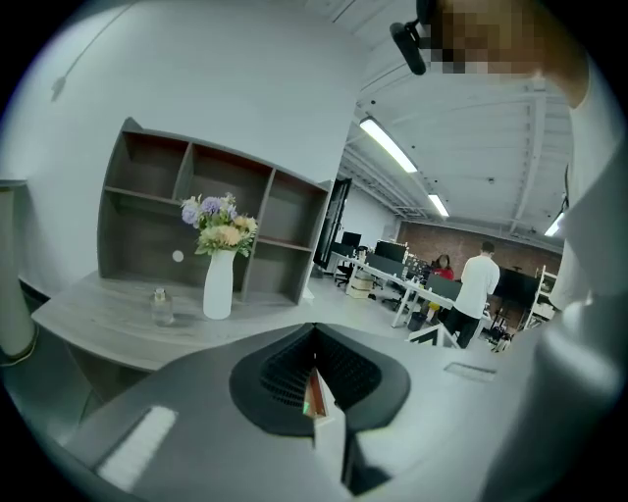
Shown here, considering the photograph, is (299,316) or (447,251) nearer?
(299,316)

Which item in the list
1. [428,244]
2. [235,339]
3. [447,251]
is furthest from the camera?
[428,244]

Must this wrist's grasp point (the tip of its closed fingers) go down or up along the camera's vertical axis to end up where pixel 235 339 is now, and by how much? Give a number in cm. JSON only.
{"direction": "down", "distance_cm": 20.0}

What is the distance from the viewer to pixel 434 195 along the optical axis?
7.730 feet

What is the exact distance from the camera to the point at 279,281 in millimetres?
734

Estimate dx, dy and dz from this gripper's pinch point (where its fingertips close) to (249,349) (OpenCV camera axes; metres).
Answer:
(-0.041, -0.001, -0.044)

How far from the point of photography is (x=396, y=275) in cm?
225.2

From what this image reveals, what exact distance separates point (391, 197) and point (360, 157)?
2.045 metres

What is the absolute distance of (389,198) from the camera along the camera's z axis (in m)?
4.104

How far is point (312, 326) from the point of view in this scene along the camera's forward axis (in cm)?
9.9

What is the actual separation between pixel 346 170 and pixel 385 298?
10.969 feet

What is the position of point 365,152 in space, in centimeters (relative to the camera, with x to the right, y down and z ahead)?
(98.5, -186.4, 242.8)

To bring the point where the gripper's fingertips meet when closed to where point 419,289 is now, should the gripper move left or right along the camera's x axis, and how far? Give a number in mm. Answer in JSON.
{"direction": "right", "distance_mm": 1469}

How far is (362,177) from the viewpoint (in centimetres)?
355.7

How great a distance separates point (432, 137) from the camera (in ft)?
4.736

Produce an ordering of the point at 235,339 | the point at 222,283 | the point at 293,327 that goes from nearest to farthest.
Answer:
the point at 293,327 → the point at 235,339 → the point at 222,283

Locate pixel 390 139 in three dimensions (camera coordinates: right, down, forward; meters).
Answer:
(0.918, -1.334, 1.418)

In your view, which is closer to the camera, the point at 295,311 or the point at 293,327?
the point at 293,327

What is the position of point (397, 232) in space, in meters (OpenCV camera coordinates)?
(3.119, -0.650, 5.035)

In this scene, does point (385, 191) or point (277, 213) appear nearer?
point (277, 213)

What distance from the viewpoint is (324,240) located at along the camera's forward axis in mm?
3677

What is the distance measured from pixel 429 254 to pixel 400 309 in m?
3.232

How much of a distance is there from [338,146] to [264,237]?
0.641 metres

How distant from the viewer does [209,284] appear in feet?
1.273

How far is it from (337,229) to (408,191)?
2192 mm

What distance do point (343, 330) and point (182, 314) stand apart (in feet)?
1.724

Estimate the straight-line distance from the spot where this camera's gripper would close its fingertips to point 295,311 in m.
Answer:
0.553
